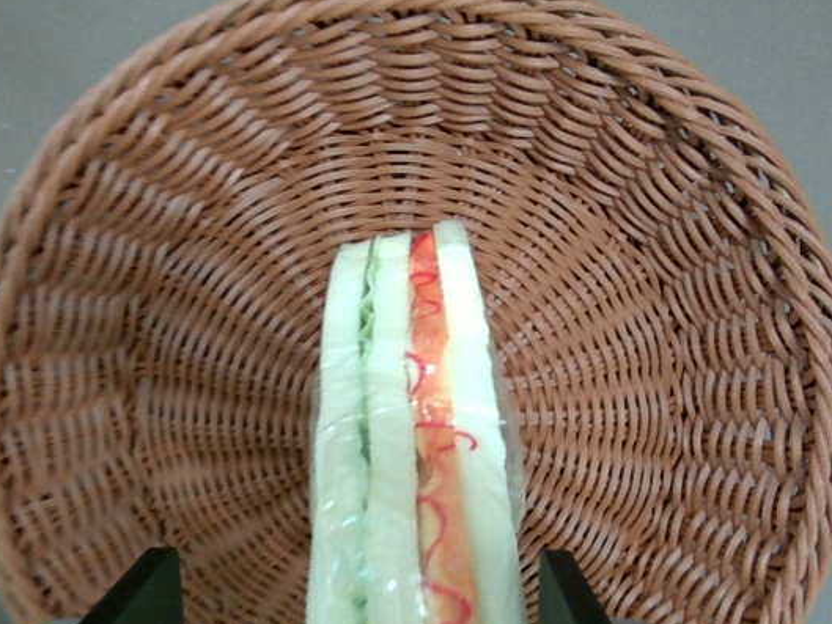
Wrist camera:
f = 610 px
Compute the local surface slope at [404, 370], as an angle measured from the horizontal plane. 43 degrees
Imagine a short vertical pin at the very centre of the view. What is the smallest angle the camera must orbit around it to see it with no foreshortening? 89 degrees
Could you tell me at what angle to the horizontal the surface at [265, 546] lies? 6 degrees
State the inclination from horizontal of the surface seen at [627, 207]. 63 degrees
